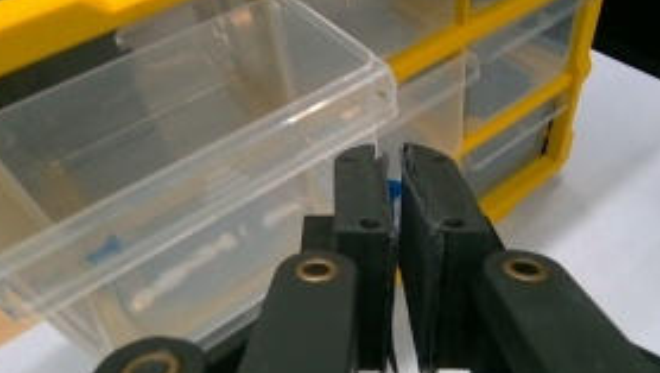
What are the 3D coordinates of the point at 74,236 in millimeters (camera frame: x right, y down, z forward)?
(-59, 11, 121)

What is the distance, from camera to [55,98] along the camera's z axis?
0.172 m

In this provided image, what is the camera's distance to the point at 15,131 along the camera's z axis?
0.562ft

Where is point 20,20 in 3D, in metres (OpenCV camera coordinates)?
(-0.098, -0.052, 0.160)

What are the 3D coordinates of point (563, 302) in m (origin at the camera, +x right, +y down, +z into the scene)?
(0.029, 0.014, 0.065)

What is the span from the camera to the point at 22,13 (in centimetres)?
16.1

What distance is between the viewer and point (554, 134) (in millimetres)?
454

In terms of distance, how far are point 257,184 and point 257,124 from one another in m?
0.016

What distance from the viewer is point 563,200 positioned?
464mm

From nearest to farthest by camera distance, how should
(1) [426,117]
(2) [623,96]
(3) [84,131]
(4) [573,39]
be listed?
(3) [84,131] → (1) [426,117] → (4) [573,39] → (2) [623,96]

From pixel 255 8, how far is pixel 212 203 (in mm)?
92

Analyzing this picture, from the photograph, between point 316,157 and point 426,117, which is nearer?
point 316,157

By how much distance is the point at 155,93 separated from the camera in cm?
19.4

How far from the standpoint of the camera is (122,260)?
130mm

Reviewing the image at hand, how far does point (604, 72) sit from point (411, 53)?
0.395m

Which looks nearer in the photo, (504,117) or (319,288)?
(319,288)

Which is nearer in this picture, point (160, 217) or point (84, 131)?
point (160, 217)

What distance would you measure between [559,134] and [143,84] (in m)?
0.377

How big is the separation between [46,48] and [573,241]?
0.413m

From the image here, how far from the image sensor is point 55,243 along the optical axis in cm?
11.9

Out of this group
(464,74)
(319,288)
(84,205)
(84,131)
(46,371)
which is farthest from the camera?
(46,371)

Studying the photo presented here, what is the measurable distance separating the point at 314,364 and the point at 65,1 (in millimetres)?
158

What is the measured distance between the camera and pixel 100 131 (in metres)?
0.191
